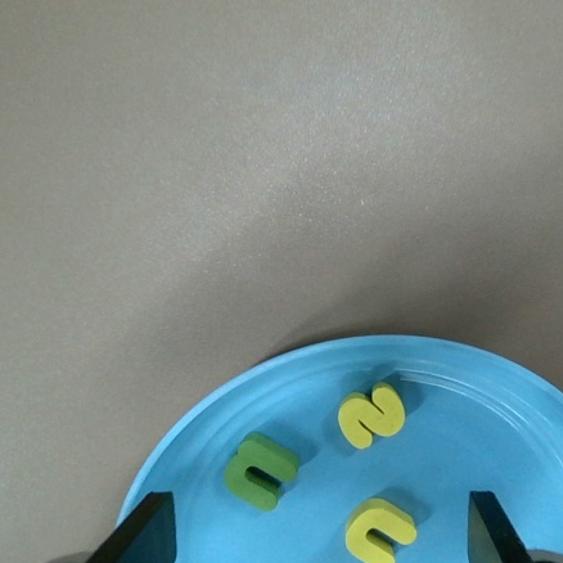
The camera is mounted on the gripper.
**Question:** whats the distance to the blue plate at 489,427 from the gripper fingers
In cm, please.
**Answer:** 7

